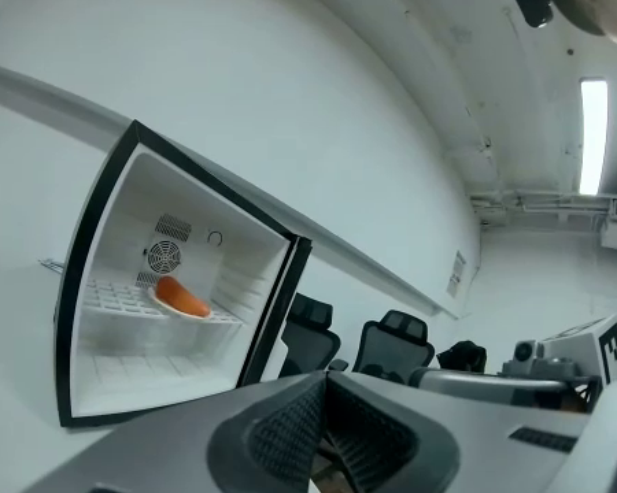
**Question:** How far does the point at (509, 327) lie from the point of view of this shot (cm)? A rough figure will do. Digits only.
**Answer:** 180

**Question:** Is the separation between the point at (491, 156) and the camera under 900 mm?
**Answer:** Nope

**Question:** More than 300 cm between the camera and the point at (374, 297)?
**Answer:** Nope

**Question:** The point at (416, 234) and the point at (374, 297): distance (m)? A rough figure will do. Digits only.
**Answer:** 0.66

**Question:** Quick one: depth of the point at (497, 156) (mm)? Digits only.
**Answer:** 1623

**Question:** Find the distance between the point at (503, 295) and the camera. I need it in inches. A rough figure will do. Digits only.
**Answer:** 79

